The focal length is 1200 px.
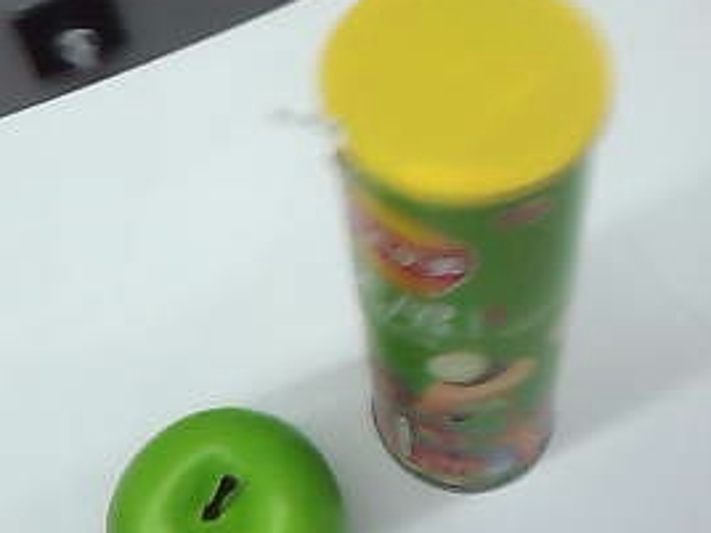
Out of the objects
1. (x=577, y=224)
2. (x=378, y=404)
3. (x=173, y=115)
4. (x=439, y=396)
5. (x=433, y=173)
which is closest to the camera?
(x=433, y=173)

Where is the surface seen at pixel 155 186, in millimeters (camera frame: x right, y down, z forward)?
(-90, -36, 537)

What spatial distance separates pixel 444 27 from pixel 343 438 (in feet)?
0.693

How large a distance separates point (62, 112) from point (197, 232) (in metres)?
0.099

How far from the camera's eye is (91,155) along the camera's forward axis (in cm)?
54.8

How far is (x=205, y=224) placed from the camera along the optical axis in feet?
1.726

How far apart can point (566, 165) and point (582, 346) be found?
0.212 meters

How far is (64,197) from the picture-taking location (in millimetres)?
537

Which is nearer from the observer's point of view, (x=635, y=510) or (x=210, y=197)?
(x=635, y=510)

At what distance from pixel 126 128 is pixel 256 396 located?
15.2 centimetres

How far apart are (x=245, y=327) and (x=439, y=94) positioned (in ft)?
0.735

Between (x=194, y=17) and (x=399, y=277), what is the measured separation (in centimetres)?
78.7

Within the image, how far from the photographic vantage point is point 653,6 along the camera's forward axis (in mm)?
569

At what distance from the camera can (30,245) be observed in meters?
0.526

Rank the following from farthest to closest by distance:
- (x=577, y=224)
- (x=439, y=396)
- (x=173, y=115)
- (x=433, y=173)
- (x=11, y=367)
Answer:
(x=173, y=115)
(x=11, y=367)
(x=439, y=396)
(x=577, y=224)
(x=433, y=173)

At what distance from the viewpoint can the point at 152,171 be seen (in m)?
0.541

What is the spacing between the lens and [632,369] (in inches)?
18.92

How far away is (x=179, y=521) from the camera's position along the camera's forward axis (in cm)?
38.6

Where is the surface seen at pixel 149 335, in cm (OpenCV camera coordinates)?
(-8.6, 2.9, 50.1)

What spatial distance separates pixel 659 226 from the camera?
51.1cm

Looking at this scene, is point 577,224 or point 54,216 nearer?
point 577,224

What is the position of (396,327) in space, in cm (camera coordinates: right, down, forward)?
(1.2, 1.8, 36.3)
